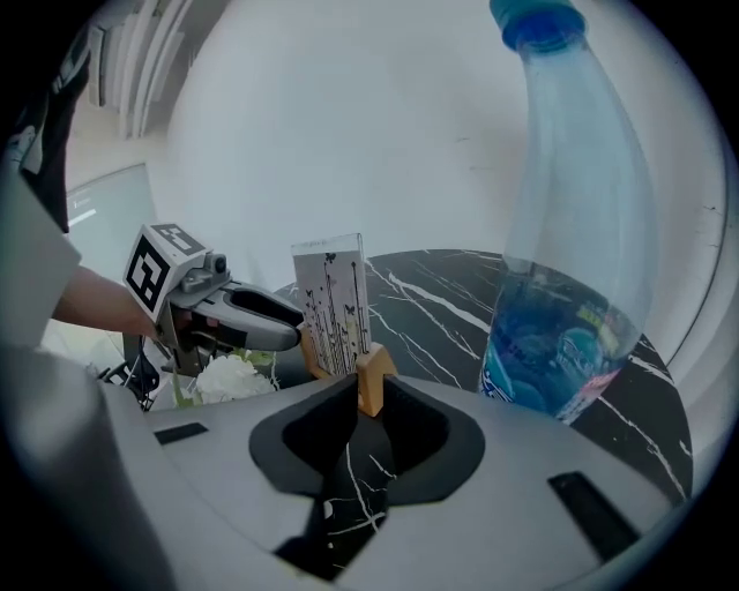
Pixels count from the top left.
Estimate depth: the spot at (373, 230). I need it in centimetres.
Estimated at 55 cm.
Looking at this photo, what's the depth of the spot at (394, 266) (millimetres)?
Approximately 448 mm.
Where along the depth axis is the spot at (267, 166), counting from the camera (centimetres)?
I'd say 59 cm.
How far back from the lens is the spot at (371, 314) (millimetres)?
275 mm.
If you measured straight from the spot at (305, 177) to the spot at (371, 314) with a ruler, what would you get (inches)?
Around 23 in.
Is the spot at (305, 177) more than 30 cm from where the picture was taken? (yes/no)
yes
